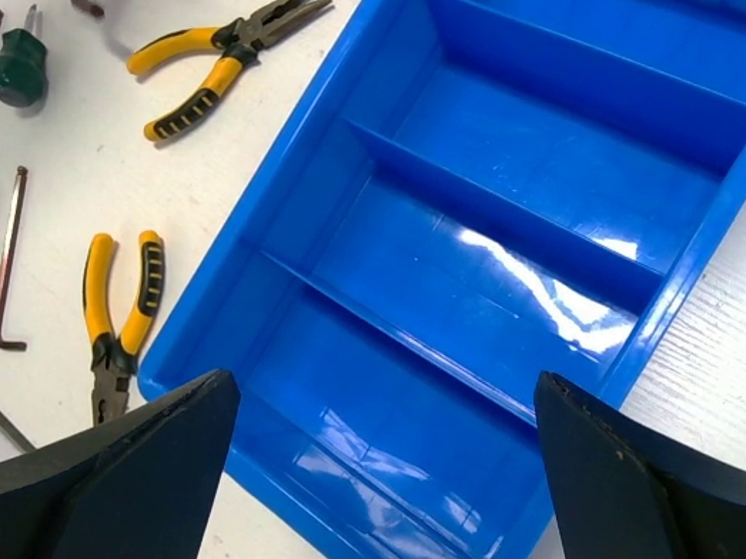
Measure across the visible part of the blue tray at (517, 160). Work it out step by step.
True span ≈ 19.2 cm
Edge pixels: (305, 95), (670, 318)
Span in the image = sqrt((670 - 305)^2 + (318 - 95)^2) = 428 px
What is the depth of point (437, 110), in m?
0.337
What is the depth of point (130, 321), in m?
0.370
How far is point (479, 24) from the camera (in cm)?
29.2
